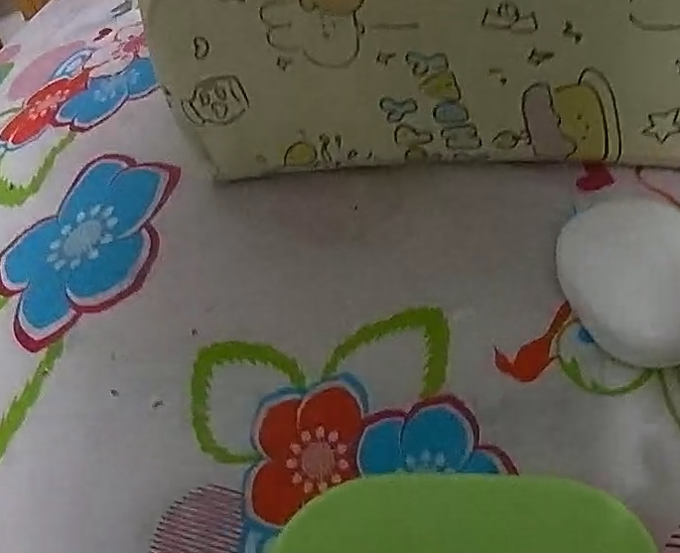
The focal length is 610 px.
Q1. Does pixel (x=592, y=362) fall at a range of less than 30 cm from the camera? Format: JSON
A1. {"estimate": true}

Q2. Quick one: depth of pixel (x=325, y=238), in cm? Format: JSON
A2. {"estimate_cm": 19.9}

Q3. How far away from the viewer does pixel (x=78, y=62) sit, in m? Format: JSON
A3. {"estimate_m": 0.354}

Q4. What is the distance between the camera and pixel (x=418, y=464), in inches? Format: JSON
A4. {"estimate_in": 5.6}

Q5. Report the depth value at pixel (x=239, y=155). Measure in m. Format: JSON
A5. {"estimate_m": 0.212}

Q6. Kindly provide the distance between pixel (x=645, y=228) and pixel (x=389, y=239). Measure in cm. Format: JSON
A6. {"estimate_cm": 7.8}

